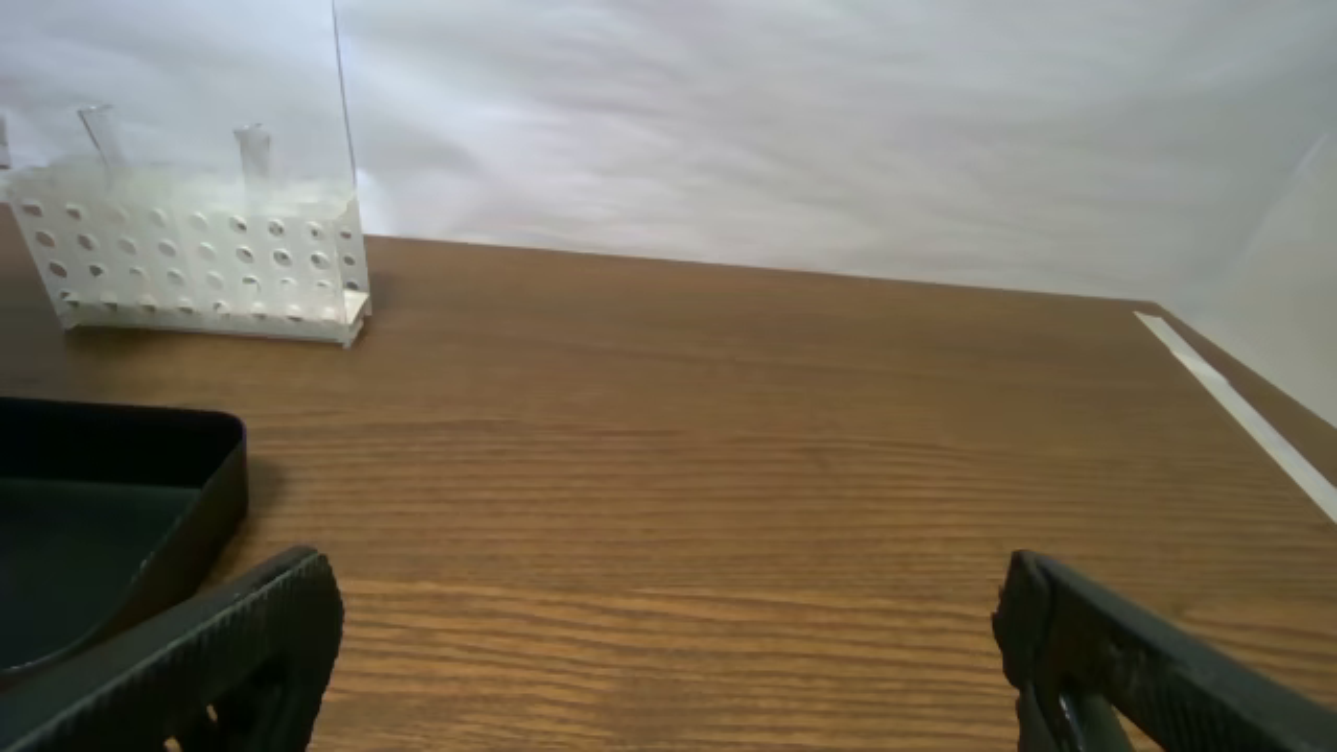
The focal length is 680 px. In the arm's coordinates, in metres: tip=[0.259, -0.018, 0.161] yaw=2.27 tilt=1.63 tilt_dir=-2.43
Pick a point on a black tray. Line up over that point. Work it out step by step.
Black tray: at (122, 477)
Where the gripper would land: below the image
Gap right in the image ≈ -0.256 m
Gap up in the image ≈ 0.165 m
Image right, in the arm's axes = (cos(yaw), sin(yaw)) = (cos(2.27), sin(2.27)) = (-0.644, 0.765)
Image up, in the arm's axes = (-sin(yaw), cos(yaw)) = (-0.765, -0.644)
Move = gap right · image right + gap up · image up = -0.256 · (-0.644, 0.765) + 0.165 · (-0.765, -0.644) = (0.039, -0.302) m
Goal = tip + move = (0.259, -0.018) + (0.039, -0.302) = (0.298, -0.320) m
Distance to move = √(0.039² + (-0.302)²) = 0.305 m
Lined up to begin with (within 0.02 m)? 0.305 ≥ 0.02, so no
